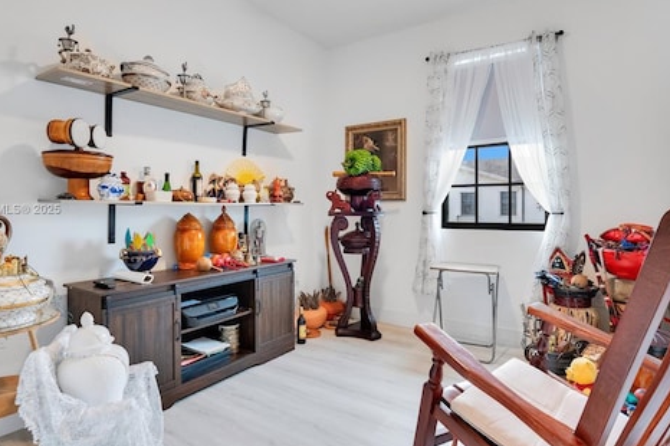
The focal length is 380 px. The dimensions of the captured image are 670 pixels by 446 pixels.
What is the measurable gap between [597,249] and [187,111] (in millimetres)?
3016

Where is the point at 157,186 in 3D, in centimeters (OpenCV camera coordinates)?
(-124, -26, 265)

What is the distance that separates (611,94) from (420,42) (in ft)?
5.54

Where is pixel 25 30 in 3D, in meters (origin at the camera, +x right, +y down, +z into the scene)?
(-1.67, -1.04, 2.03)

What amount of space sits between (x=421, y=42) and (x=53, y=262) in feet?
11.4

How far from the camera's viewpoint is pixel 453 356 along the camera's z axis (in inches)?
43.1

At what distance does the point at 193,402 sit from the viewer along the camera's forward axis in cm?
232

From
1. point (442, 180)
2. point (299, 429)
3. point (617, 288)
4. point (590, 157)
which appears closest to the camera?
point (299, 429)

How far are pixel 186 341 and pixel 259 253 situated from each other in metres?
0.95

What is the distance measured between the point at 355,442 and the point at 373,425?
0.61ft

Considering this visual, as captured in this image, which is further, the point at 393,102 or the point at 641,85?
the point at 393,102

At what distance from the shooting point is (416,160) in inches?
145

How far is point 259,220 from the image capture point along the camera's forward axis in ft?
11.3

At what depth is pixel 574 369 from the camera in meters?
2.13

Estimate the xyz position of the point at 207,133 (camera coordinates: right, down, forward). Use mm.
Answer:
(-1010, -721, 3012)

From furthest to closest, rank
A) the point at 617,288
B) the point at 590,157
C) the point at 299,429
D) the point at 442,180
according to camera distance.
the point at 442,180 > the point at 590,157 > the point at 617,288 > the point at 299,429

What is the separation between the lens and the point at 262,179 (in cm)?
322

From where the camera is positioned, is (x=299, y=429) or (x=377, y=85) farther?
(x=377, y=85)

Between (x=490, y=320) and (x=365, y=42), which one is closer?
(x=490, y=320)

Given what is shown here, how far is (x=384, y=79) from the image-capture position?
3869mm

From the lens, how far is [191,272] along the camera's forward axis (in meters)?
2.63

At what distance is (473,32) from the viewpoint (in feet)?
11.0

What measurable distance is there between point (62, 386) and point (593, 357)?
2.68 metres
